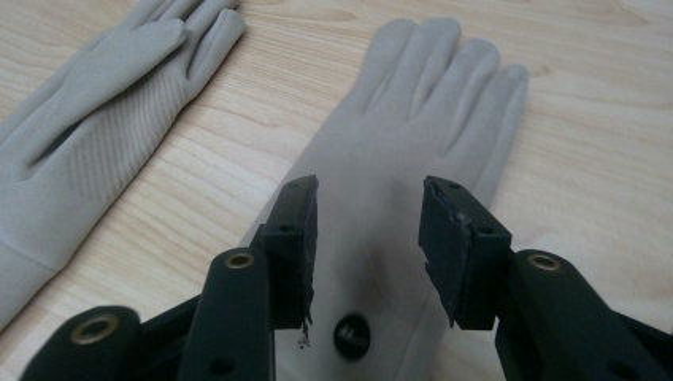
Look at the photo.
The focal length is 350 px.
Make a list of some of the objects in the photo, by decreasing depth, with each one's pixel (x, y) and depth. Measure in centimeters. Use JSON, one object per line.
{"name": "gray glove", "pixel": [421, 103], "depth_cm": 17.1}
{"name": "gray glove", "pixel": [72, 148], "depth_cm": 15.3}

